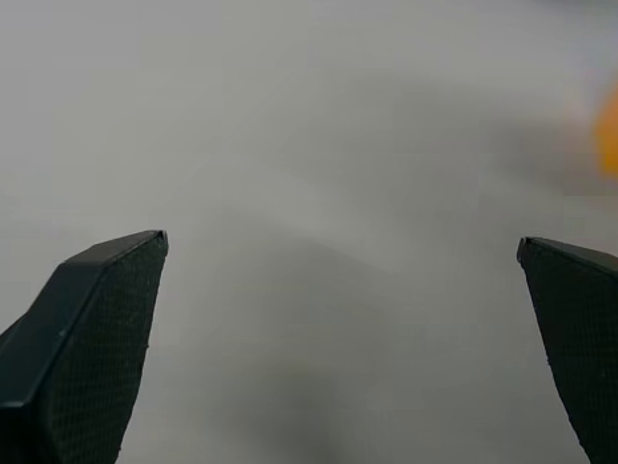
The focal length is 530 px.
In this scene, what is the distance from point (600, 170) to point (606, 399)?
4.64 inches

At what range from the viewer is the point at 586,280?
7.9cm

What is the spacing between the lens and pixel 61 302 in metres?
0.07

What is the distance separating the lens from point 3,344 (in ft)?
0.20

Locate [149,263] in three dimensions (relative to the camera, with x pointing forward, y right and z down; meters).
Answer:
(0.091, -0.028, 0.005)

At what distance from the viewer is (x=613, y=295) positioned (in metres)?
0.07

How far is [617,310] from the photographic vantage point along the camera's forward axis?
7.2 centimetres

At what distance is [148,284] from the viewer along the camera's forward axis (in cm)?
9.0

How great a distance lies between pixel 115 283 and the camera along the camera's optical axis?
0.07 meters

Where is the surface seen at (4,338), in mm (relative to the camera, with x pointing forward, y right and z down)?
(64, -37, 13)

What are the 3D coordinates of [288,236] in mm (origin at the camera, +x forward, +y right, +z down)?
(144, -6, 1)

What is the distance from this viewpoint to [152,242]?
0.311 ft

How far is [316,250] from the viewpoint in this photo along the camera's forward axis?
5.60 inches
